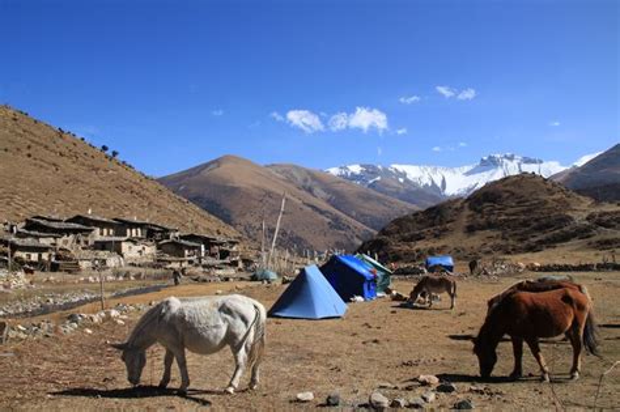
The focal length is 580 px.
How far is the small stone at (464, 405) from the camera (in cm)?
999.2
